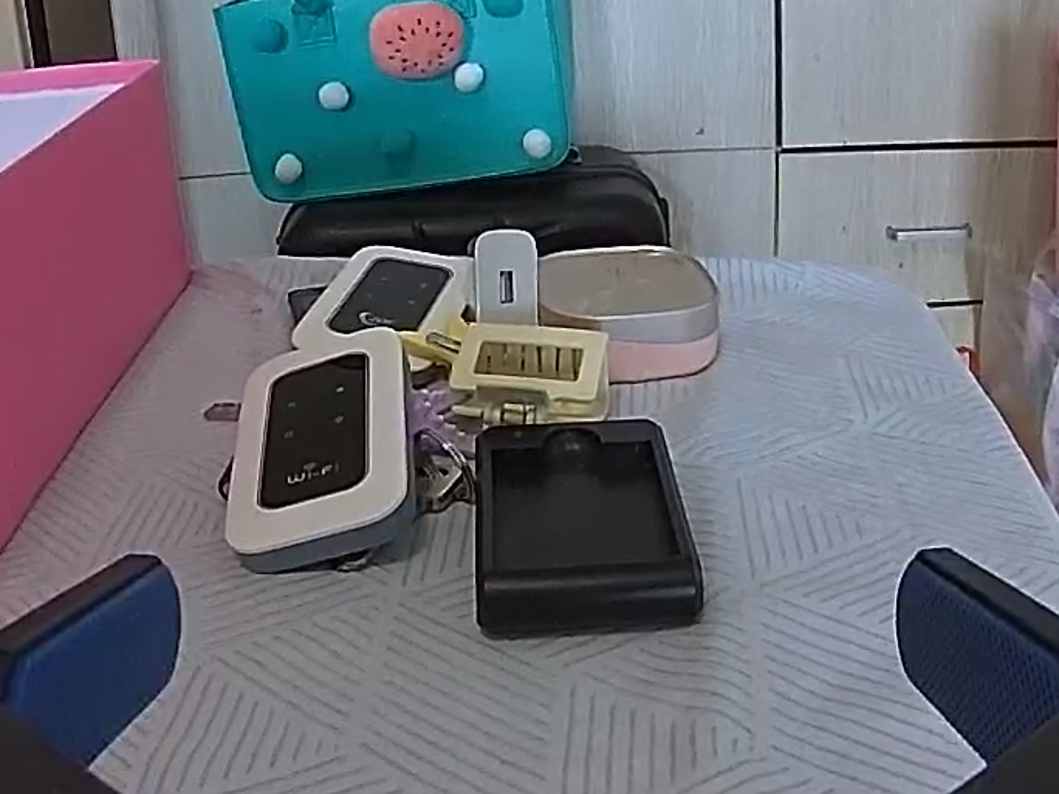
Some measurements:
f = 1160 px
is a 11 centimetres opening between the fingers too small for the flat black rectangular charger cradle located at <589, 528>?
No
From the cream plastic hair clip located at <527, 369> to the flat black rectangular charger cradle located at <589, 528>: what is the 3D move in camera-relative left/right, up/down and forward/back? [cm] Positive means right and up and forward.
+1.8, -4.2, -8.2
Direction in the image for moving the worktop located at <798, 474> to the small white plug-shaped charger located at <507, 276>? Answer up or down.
up
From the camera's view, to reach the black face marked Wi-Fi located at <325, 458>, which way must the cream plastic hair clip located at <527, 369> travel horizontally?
left
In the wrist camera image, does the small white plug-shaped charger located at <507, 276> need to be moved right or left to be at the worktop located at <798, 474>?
right
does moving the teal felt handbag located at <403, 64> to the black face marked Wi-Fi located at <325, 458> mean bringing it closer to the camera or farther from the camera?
closer
